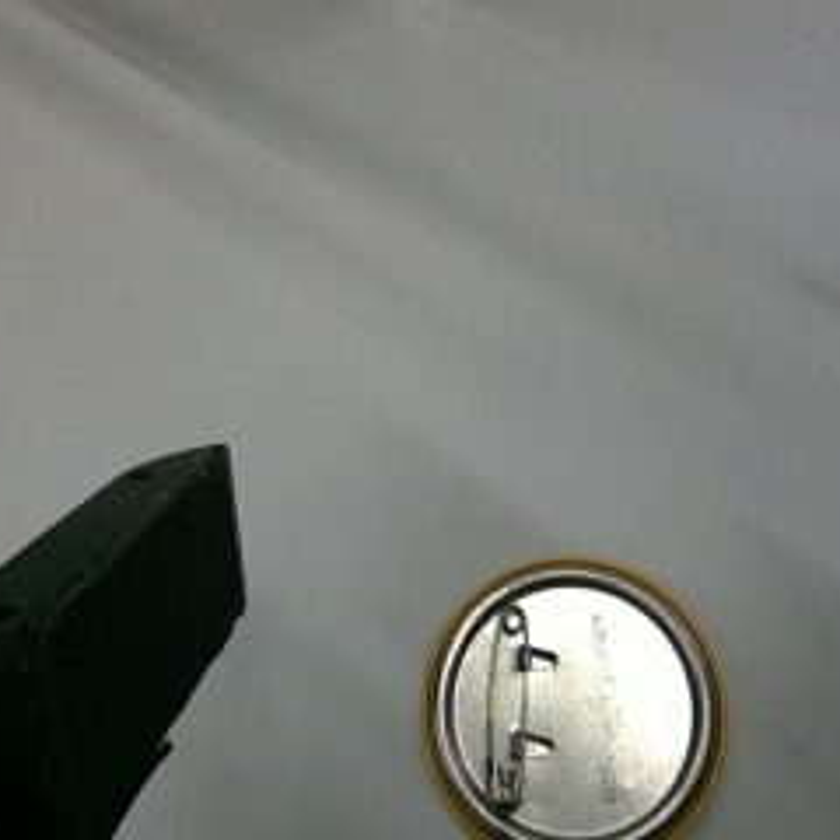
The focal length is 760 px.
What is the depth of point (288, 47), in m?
0.186
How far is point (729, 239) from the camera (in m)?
0.151
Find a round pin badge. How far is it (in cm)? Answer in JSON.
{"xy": [575, 698], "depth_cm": 11.2}
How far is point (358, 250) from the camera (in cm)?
15.5
